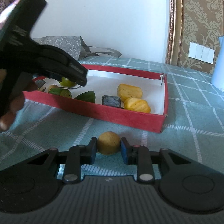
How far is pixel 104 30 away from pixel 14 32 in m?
0.781

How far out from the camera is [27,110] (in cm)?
23.2

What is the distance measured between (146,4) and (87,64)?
0.550m

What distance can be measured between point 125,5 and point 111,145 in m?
0.824

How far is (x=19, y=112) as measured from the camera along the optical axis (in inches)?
8.89

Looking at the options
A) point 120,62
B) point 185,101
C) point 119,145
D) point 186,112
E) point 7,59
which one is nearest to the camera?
point 7,59

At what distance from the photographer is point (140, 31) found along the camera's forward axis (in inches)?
26.10

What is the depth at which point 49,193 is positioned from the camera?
42mm

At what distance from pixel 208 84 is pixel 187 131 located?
0.360 meters

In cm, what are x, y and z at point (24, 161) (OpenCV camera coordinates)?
(-5.4, 3.1, 6.2)

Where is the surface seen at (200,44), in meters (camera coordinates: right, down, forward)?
(0.510, -0.382, 0.526)

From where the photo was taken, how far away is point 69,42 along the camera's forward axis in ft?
1.648

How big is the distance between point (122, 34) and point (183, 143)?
0.748m

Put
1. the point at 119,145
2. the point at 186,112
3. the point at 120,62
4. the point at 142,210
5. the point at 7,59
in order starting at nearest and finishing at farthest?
the point at 142,210
the point at 7,59
the point at 119,145
the point at 186,112
the point at 120,62

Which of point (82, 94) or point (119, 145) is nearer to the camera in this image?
point (119, 145)

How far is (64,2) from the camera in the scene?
24.33 inches

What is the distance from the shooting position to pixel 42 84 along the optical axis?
265 millimetres

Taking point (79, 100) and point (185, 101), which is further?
point (185, 101)

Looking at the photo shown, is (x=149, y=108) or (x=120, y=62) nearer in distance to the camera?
(x=149, y=108)

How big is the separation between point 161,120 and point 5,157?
0.238 m

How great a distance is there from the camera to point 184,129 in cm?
20.0

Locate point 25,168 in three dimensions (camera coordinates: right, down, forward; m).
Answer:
(-0.047, 0.032, 0.054)

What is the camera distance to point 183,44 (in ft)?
1.839
